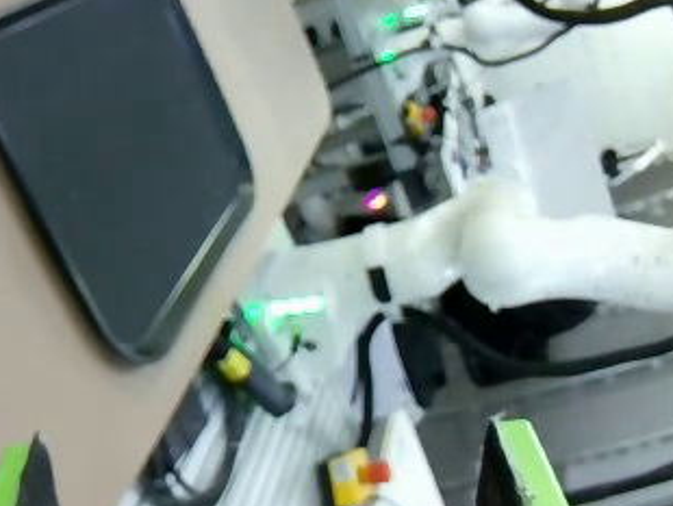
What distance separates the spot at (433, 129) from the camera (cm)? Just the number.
264.6
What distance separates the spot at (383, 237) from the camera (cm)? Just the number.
107.6
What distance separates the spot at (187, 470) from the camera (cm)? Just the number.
83.4
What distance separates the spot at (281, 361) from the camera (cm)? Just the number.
106.7
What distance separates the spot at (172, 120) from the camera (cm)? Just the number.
67.7
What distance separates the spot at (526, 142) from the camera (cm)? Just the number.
273.5
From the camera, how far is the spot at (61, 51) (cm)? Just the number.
53.5
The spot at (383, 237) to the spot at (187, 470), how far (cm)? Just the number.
41.6
